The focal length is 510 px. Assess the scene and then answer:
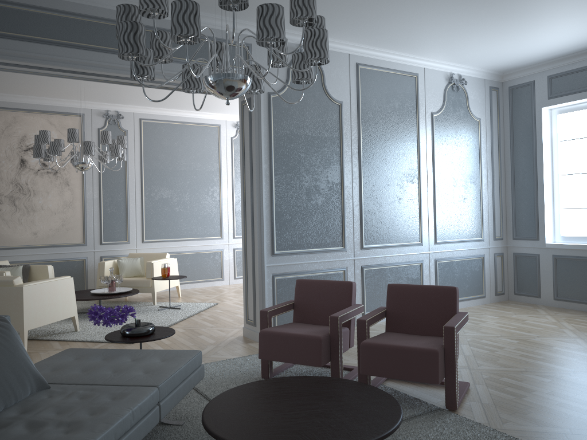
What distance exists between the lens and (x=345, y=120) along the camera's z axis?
16.2ft

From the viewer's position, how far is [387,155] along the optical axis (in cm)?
520

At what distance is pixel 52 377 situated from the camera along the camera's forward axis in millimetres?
2347

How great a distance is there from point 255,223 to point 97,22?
1990 millimetres

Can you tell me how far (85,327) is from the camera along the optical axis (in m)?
5.11

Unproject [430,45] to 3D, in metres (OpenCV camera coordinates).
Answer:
(1.36, -1.64, 5.03)

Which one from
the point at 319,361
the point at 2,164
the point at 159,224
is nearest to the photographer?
the point at 319,361

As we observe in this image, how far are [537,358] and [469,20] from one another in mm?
2829

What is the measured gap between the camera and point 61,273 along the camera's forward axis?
691 centimetres

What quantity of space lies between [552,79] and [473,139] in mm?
1050

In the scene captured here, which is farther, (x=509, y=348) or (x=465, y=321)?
(x=509, y=348)

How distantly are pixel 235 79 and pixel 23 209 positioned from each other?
5.48 m

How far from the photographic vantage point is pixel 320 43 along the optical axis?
7.43 feet

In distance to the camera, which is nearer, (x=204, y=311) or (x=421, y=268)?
(x=421, y=268)

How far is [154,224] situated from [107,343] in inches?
129

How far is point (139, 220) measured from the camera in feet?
24.5

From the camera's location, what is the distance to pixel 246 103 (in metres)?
2.71

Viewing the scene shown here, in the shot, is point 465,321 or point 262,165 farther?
point 262,165

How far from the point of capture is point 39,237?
22.2 feet

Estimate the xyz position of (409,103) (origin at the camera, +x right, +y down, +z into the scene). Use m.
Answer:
(1.22, -1.13, 5.37)

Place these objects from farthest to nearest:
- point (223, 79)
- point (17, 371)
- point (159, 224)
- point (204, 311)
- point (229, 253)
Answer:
point (229, 253) → point (159, 224) → point (204, 311) → point (223, 79) → point (17, 371)

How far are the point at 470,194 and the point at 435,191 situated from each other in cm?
58

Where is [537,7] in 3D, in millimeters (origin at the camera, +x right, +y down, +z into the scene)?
(1992, -1663, 4141)
